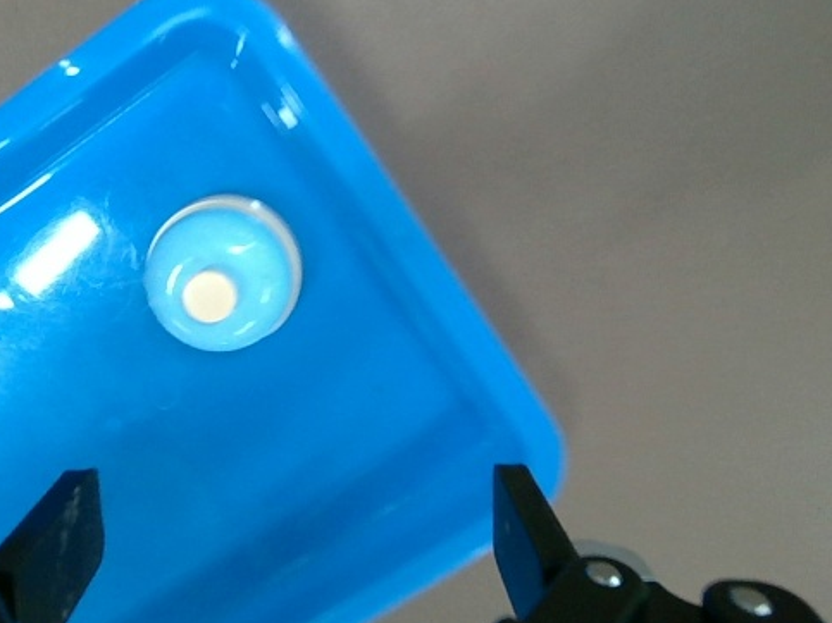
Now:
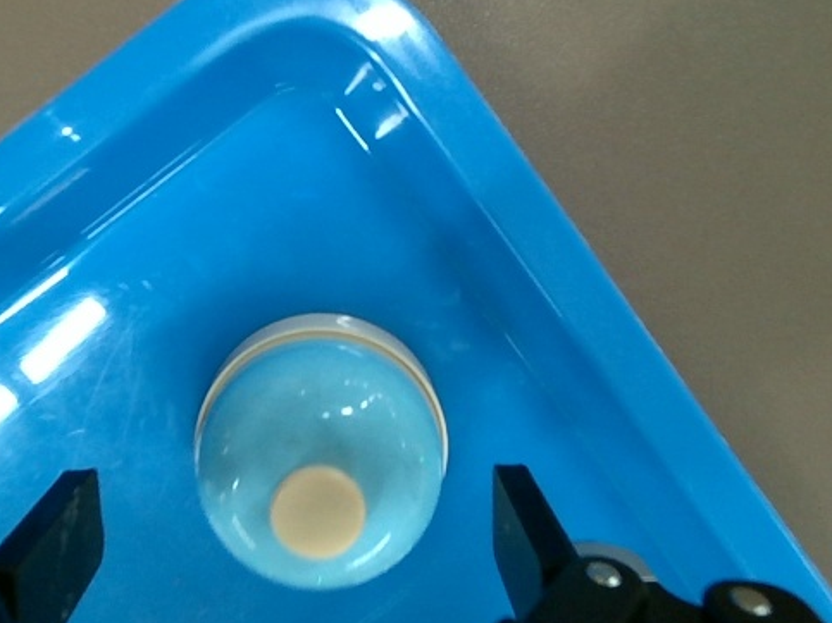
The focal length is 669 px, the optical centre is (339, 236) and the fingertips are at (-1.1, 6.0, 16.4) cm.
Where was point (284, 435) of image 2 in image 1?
[195, 255]
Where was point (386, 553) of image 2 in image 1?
[255, 328]
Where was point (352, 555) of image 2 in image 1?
[233, 325]
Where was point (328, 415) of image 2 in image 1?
[222, 246]
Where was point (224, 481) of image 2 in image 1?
[158, 277]
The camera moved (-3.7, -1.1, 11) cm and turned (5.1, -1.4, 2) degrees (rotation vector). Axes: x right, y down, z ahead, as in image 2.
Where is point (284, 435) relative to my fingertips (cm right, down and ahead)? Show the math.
Same point in image 1: (195, 255)
Lens distortion: small
Corrected for the turn = (195, 255) rotated by (-5.1, 1.4, -2) degrees = (213, 319)
Disparity in y = 319 - 435 = -116 px
Pixels from centre = 319 - 236 = 83 px
Depth = (focal length × move down - pixels from centre × move ahead) / disparity = (669 × (-1.1) - 83 × 11) / (-116) = (-735.9 - 913) / (-116) = -1648.9 / (-116) = 14.2 cm
Right of the camera = (x - centre x) × depth / focal length = (284 - 339) × 14.2 / 669 = -1.2 cm
Down from the camera = (y - centre y) × depth / focal length = (435 - 236) × 14.2 / 669 = 4.2 cm
From the fingertips = (right, down, depth) - fingertips = (-1.2, 4.2, 14.2) - (-1.1, 6.0, 16.4) = (-0.1, -1.8, -2.2) cm
Is that point where the fingertips would close? no
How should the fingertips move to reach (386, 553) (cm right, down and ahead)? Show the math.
Same point in image 1: (255, 328)
Lens distortion: small
Corrected for the turn = (255, 328) rotated by (-5.1, 1.4, -2) degrees = (275, 392)
Disparity in y = 392 - 553 = -161 px
Pixels from centre = 392 - 236 = 156 px
Depth = (focal length × move down - pixels from centre × move ahead) / disparity = (669 × (-1.1) - 156 × 11) / (-161) = (-735.9 - 1716) / (-161) = -2451.9 / (-161) = 15.2 cm
Right of the camera = (x - centre x) × depth / focal length = (386 - 339) × 15.2 / 669 = 1.1 cm
Down from the camera = (y - centre y) × depth / focal length = (553 - 236) × 15.2 / 669 = 7.2 cm
From the fingertips = (right, down, depth) - fingertips = (1.1, 7.2, 15.2) - (-1.1, 6.0, 16.4) = (2.2, 1.2, -1.2) cm
Is that point where the fingertips would close? maybe
